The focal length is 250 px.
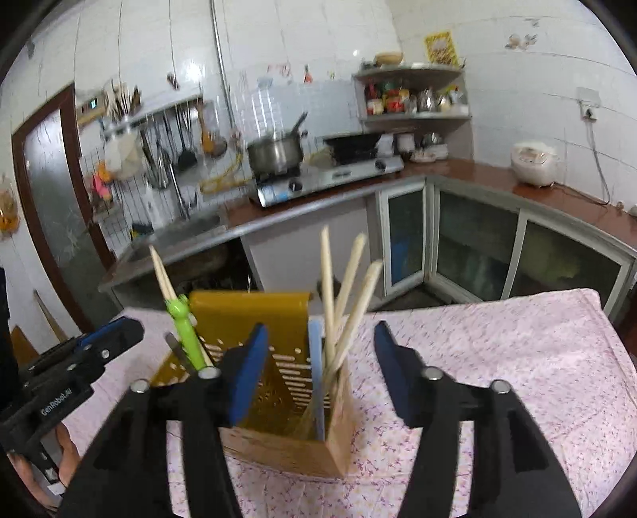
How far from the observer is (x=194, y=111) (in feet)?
3.191

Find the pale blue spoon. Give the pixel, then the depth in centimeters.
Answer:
(316, 375), 14.5 centimeters

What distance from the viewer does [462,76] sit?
3.301 feet

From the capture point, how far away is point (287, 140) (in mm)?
921

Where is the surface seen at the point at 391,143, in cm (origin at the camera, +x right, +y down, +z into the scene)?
(48.5, -79.0, 145.1)

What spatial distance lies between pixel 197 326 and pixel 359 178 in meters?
0.960

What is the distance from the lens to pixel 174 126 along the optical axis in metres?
0.949

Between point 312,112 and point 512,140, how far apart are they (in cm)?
122.3

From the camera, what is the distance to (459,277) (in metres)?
1.166

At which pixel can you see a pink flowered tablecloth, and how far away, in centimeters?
(497,358), 23.1 centimeters

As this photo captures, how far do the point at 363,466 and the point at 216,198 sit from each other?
134.3 cm

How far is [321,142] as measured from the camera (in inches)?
54.61

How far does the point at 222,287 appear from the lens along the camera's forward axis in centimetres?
132.2

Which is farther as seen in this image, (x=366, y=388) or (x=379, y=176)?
(x=379, y=176)

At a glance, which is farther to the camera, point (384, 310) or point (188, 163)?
point (384, 310)

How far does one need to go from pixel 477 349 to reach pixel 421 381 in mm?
257

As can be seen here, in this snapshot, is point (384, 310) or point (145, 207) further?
point (384, 310)

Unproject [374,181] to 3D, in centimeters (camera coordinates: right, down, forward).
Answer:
(24.3, -35.6, 102.3)

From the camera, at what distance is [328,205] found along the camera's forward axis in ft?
2.982
